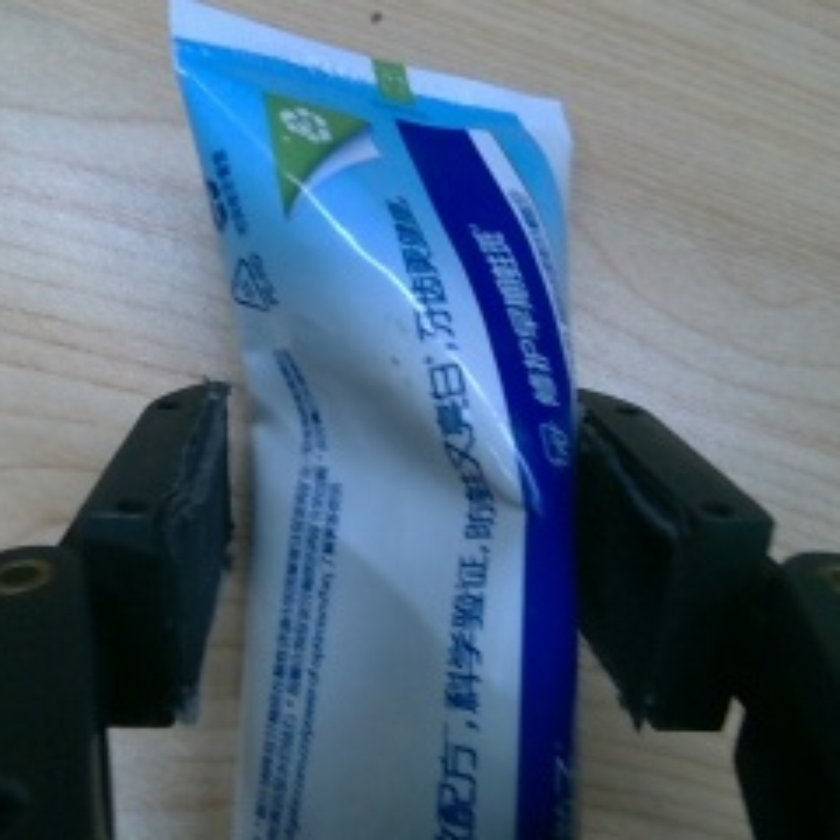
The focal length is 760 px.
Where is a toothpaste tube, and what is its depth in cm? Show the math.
Position in the image: (383, 166)
Edge pixels: (253, 420), (571, 415)
Size in pixels = √((571 - 253)² + (420 - 415)²) = 318 px
Real size ≈ 3.4 cm
Distance from the camera = focal length × real size / size in pixels = 760 × 3.4 / 318 = 8.1 cm
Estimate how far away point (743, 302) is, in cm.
11.9
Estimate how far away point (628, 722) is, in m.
0.11
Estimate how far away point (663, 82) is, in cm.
12.6
